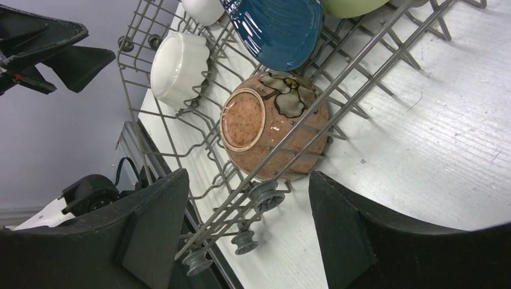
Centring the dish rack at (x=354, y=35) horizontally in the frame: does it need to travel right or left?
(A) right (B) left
(B) left
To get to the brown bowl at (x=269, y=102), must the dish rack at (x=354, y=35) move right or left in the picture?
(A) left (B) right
(A) left
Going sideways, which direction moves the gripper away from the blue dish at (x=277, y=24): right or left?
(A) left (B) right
(A) left
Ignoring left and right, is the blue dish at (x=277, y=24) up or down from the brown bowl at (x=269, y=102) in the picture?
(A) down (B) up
(B) up
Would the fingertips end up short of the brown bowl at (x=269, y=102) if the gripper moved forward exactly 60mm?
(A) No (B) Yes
(B) Yes
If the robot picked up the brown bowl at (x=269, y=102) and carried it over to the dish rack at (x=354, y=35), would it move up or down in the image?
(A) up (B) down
(A) up
